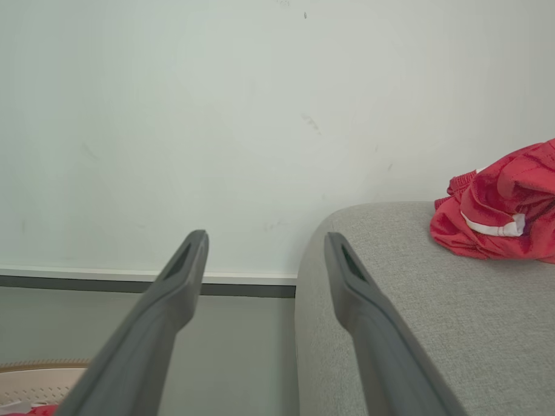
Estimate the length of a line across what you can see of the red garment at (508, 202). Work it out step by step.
Real size ~ 9.9 cm
Edge pixels: (505, 258), (512, 152)
Size in pixels = sqrt((512 - 505)**2 + (258 - 152)**2) = 106 px
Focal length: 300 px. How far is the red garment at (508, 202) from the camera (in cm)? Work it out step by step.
Depth = focal length * real size / size in pixels = 300 * 9.9 / 106 = 28.0 cm
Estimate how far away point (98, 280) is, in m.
0.732
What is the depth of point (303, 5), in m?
0.445
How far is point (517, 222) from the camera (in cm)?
26.9
